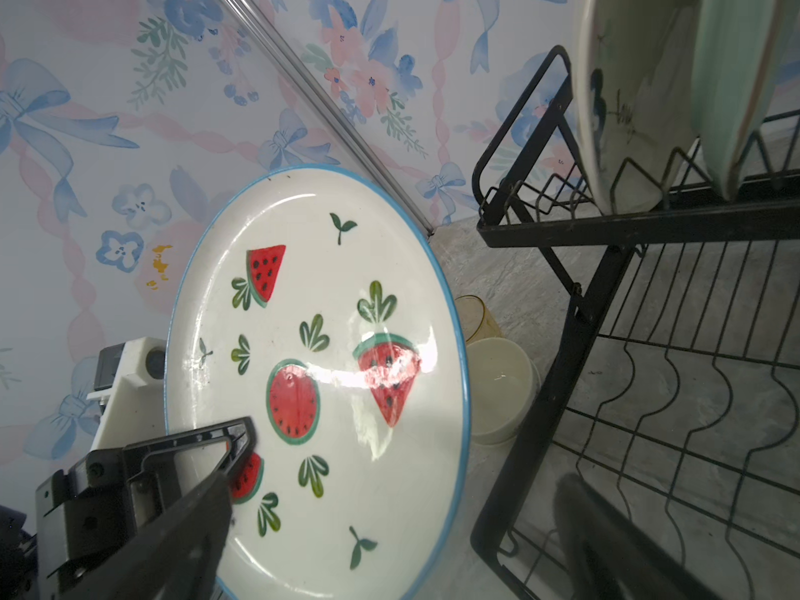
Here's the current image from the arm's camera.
What's the fingertip-to-target distance if the target is the dish rack at (726, 421), in cm? Tell me briefly.
Answer:
35.1 cm, roughly.
